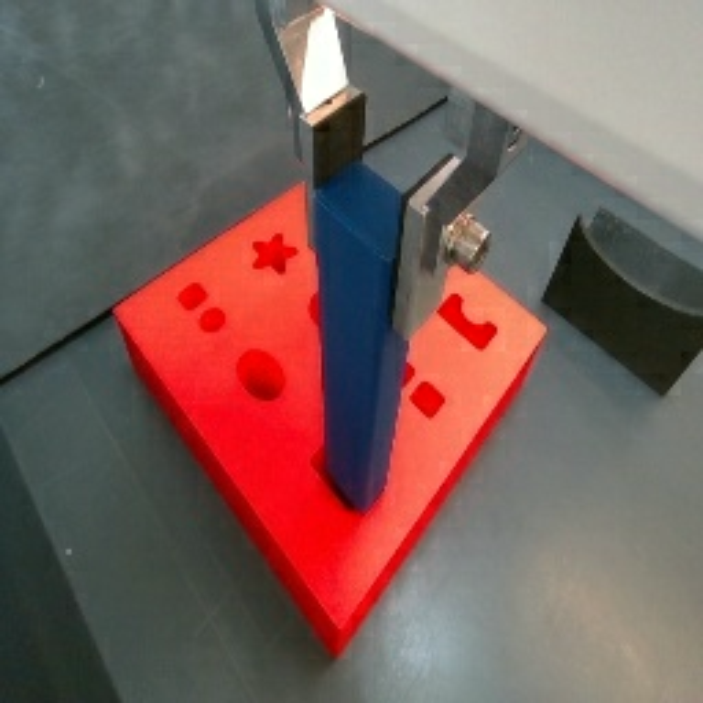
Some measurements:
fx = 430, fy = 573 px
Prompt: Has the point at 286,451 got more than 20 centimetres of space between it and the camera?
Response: Yes.

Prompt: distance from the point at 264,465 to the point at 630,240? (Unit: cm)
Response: Approximately 39.7 centimetres.

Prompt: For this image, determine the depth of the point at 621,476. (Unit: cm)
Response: Looks like 32.2 centimetres.

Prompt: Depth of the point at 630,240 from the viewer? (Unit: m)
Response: Somewhere near 0.425 metres.

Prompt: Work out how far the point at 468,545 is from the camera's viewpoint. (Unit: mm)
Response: It's 288 millimetres away.

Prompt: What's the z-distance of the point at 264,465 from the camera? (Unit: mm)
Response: Depth: 253 millimetres.

